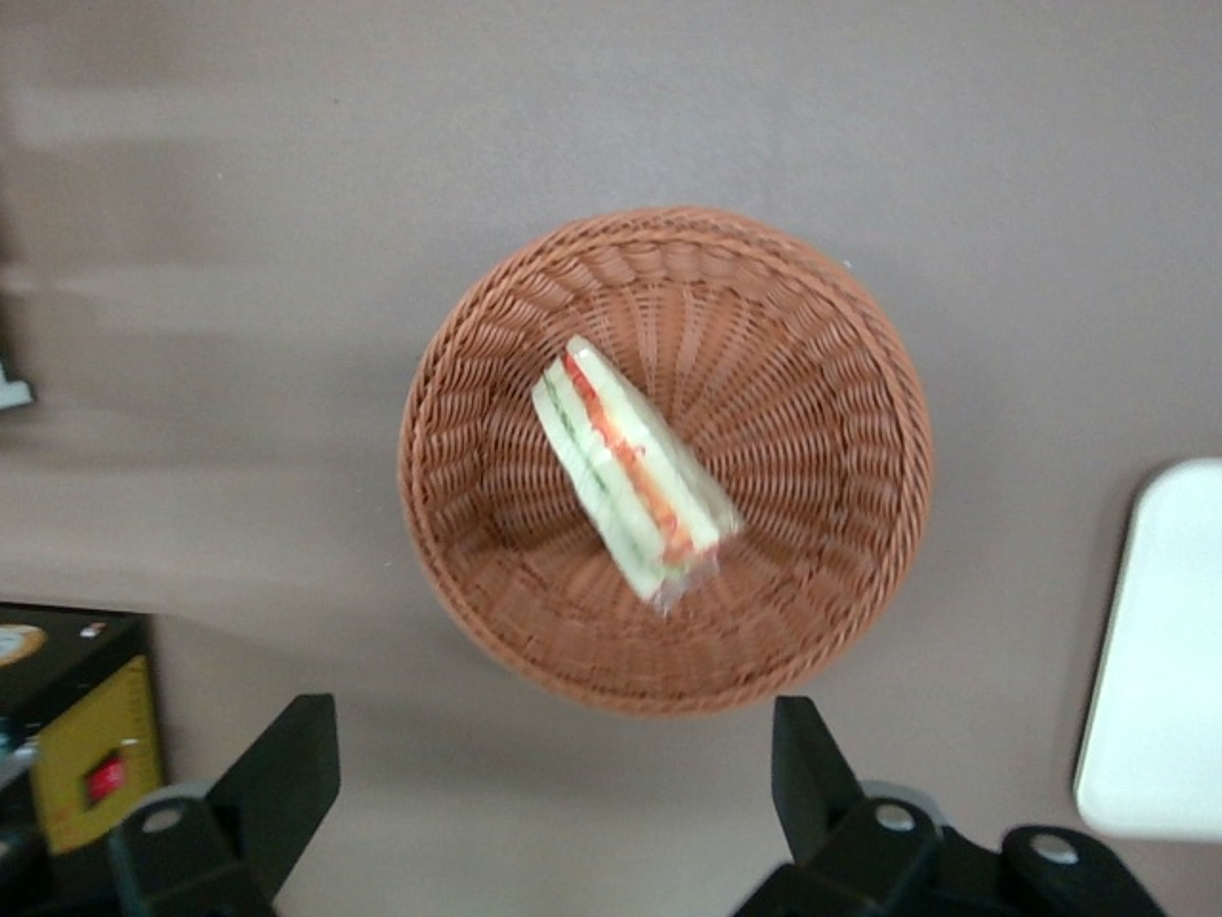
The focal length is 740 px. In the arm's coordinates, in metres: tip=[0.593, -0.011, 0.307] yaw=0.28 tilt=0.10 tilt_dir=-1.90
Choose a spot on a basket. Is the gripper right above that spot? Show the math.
Basket: pixel (842, 363)
Going straight down, the gripper lands at: (613, 469)
Error right in the image ≈ 0.124 m
Error up in the image ≈ 0.043 m
Image right, in the arm's axes = (cos(yaw), sin(yaw)) = (cos(0.28), sin(0.28)) = (0.961, 0.276)
Image up, in the arm's axes = (-sin(yaw), cos(yaw)) = (-0.276, 0.961)
Move = error right · image right + error up · image up = 0.124 · (0.961, 0.276) + 0.043 · (-0.276, 0.961) = (0.107, 0.076) m
New position = tip + move = (0.593, -0.011) + (0.107, 0.076) = (0.700, 0.065) m
Distance to move = √(0.107² + 0.076²) = 0.131 m
Lined up (within 0.02 m)? 0.131 ≥ 0.02, so no
